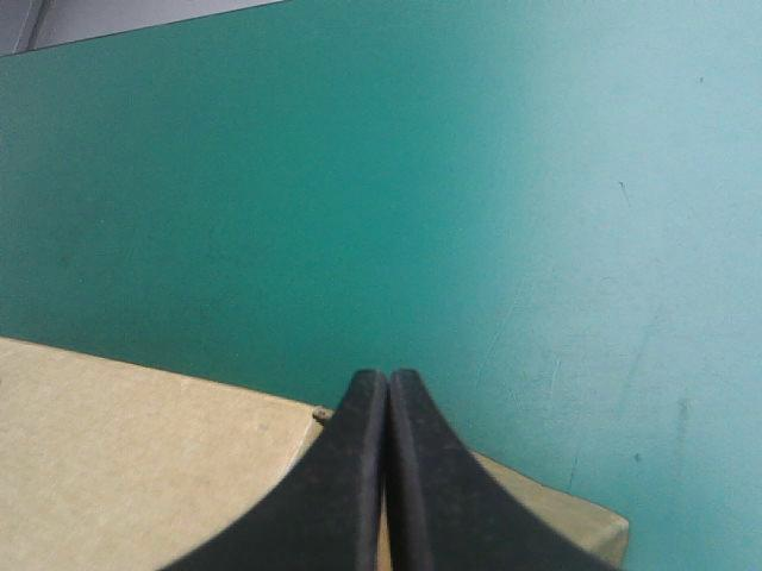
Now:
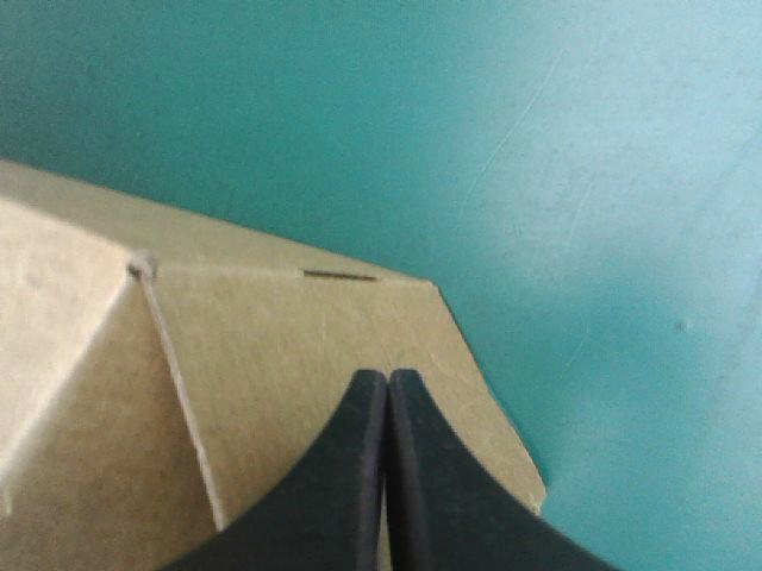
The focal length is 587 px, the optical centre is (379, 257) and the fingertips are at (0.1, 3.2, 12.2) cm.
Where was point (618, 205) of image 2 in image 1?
[578, 374]
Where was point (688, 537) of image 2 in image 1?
out of view
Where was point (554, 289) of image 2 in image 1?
[547, 439]
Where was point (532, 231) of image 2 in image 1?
[524, 397]
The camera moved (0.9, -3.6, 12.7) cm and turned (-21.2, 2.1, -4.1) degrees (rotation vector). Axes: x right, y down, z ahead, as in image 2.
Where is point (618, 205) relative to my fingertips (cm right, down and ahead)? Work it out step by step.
Same point in image 1: (578, 374)
Lens distortion: small
Without the rotation = (578, 374) rotated by (21.2, -2.1, 4.1) degrees = (552, 167)
Disparity in x = 552 - 618 = -66 px
Pixels from centre = 552 - 379 = 173 px
Depth = (focal length * move right - pixels from centre * move ahead) / disparity = (587 * 0.9 - 173 * 12.7) / (-66) = (528.3 - 2197.1) / (-66) = -1668.8 / (-66) = 25.3 cm
Right of the camera = (x - centre x) * depth / focal length = (618 - 379) * 25.3 / 587 = 10.3 cm
Down from the camera = (y - centre y) * depth / focal length = (205 - 257) * 25.3 / 587 = -2.2 cm
From the fingertips = (right, down, depth) - fingertips = (10.3, -2.2, 25.3) - (0.1, 3.2, 12.2) = (10.2, -5.4, 13.1) cm
Between the fingers? no
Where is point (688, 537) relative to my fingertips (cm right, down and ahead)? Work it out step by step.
Same point in image 1: out of view, so can't triangulate
Depth by eye: about 23.8 cm
Right of the camera: about 12.4 cm
Down from the camera: about 11.2 cm
From the fingertips = (right, down, depth) - fingertips = (12.4, 11.2, 23.8) - (0.1, 3.2, 12.2) = (12.3, 8.0, 11.6) cm
Between the fingers? no
